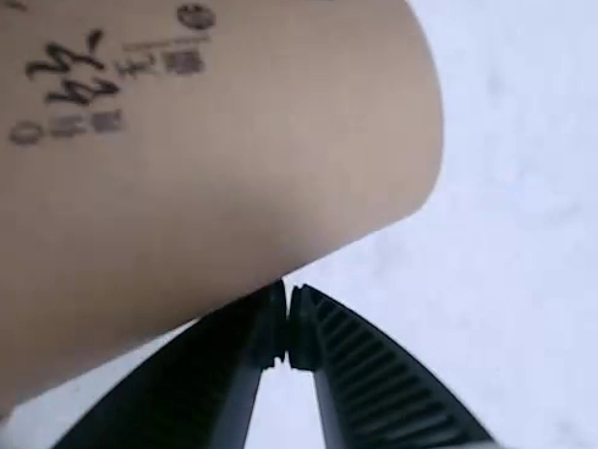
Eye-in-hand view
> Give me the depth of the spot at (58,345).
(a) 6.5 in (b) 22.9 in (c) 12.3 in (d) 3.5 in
(d)
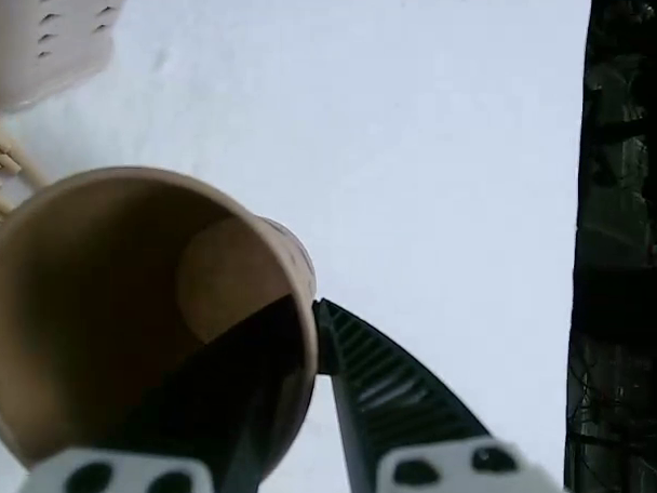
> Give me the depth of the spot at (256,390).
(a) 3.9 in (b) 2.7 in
(a)
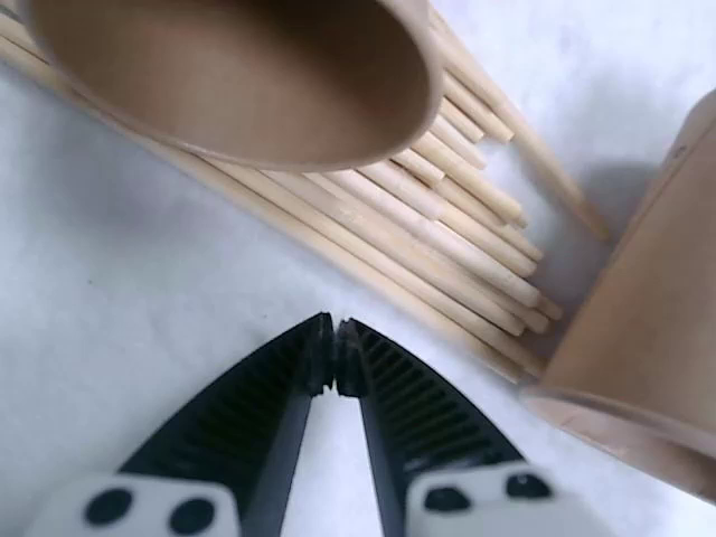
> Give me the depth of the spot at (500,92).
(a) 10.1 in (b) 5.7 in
(b)
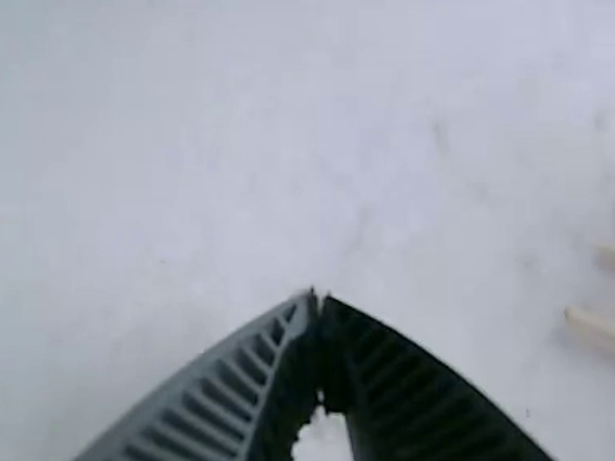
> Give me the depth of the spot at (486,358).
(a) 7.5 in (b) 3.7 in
(a)
